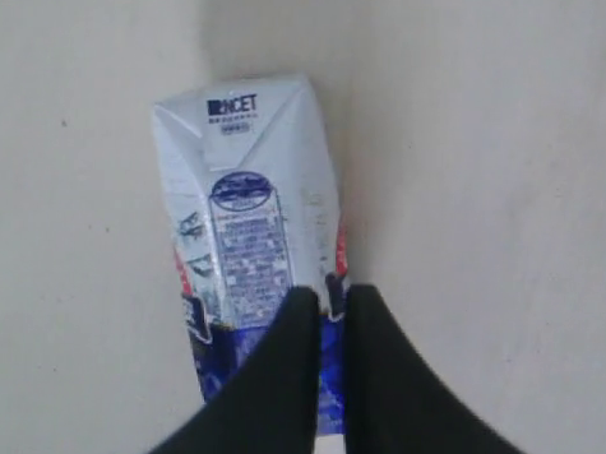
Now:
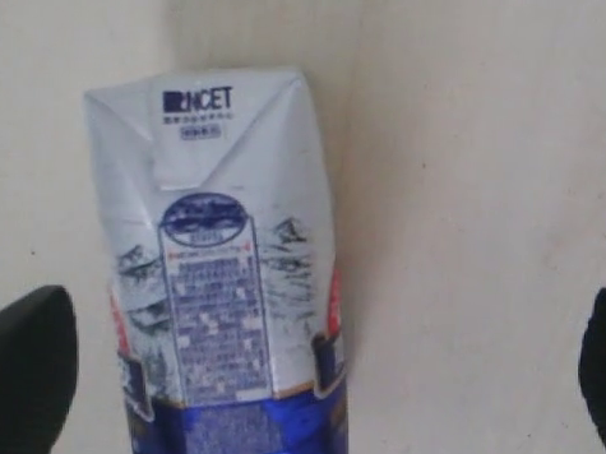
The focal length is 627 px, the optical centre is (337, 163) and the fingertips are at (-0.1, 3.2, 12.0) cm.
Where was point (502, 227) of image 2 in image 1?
[474, 193]
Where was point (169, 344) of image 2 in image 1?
[220, 283]
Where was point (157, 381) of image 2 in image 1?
[213, 311]
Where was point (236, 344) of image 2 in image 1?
[269, 281]
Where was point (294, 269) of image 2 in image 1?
[309, 226]
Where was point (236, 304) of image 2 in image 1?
[267, 251]
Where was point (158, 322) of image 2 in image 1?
[212, 267]
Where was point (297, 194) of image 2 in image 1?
[308, 170]
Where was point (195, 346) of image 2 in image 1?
[240, 283]
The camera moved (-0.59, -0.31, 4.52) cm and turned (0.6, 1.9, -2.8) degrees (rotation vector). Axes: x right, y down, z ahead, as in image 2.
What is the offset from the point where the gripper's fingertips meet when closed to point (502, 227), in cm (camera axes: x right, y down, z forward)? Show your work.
Same point in image 1: (474, 193)
Lens distortion: small
Without the rotation = (474, 193) rotated by (-0.6, -1.9, 2.8) degrees = (451, 205)
Parallax in x = 451 - 502 = -51 px
Pixels from centre = 451 - 337 = 114 px
Depth = (focal length * move right - pixels from centre * move ahead) / parallax = (627 * (-0.59) - 114 * 4.52) / (-51) = (-369.93 - 515.28) / (-51) = -885.21 / (-51) = 17.4 cm
Right of the camera = (x - centre x) * depth / focal length = (502 - 337) * 17.4 / 627 = 4.6 cm
Down from the camera = (y - centre y) * depth / focal length = (227 - 163) * 17.4 / 627 = 1.8 cm
Offset = (right, down, depth) - fingertips = (4.6, 1.8, 17.4) - (-0.1, 3.2, 12.0) = (4.7, -1.4, 5.4) cm
Between the fingers? no
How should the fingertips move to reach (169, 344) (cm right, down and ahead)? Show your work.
Same point in image 1: (220, 283)
Lens distortion: small
Without the rotation = (220, 283) rotated by (-0.6, -1.9, 2.8) degrees = (192, 284)
Parallax in y = 284 - 344 = -60 px
Pixels from centre = 284 - 163 = 121 px
Depth = (focal length * move down - pixels from centre * move ahead) / parallax = (627 * (-0.31) - 121 * 4.52) / (-60) = (-194.37 - 546.92) / (-60) = -741.29 / (-60) = 12.4 cm
Right of the camera = (x - centre x) * depth / focal length = (169 - 337) * 12.4 / 627 = -3.3 cm
Down from the camera = (y - centre y) * depth / focal length = (344 - 163) * 12.4 / 627 = 3.6 cm
Offset = (right, down, depth) - fingertips = (-3.3, 3.6, 12.4) - (-0.1, 3.2, 12.0) = (-3.2, 0.4, 0.4) cm
Between the fingers? maybe
